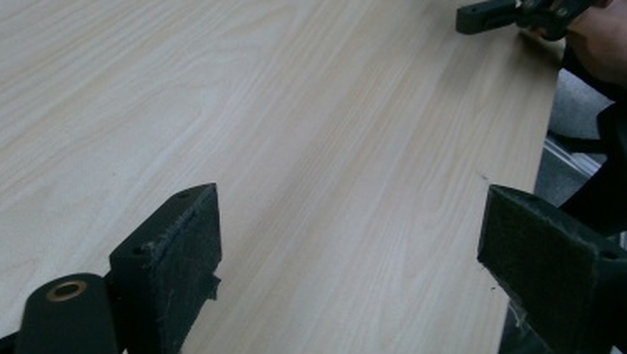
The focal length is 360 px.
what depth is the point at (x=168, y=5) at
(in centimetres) Roughly 25.7 cm.
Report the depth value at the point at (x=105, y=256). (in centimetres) Roughly 17.7 cm.
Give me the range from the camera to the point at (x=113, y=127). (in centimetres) Roughly 20.6 cm.
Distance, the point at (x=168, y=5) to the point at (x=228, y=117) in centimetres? Roughly 10.0 cm.
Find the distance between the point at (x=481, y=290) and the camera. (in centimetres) Roughly 22.7 cm.
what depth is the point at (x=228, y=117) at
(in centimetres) Roughly 23.1 cm.
